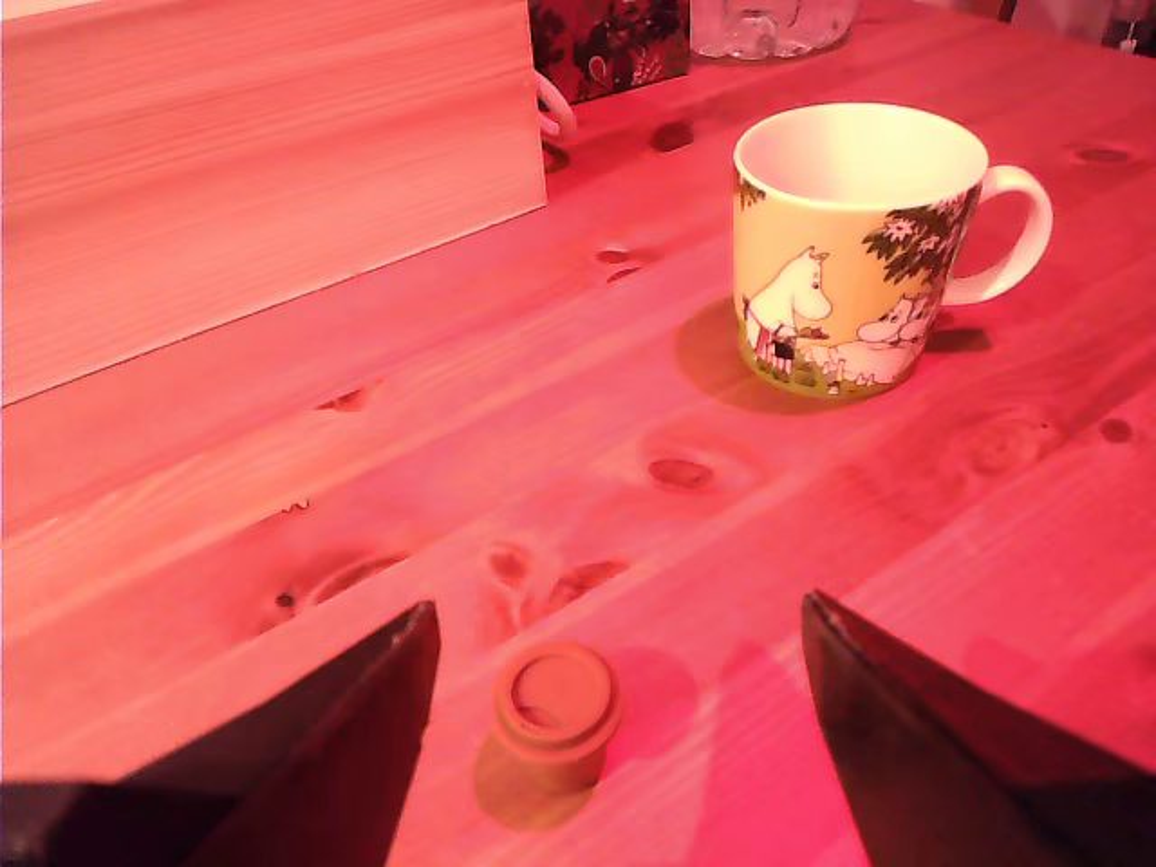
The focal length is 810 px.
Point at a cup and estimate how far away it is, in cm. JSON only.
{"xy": [857, 298], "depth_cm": 27.0}
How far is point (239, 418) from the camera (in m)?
0.319
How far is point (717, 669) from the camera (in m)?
0.225
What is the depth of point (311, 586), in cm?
25.5
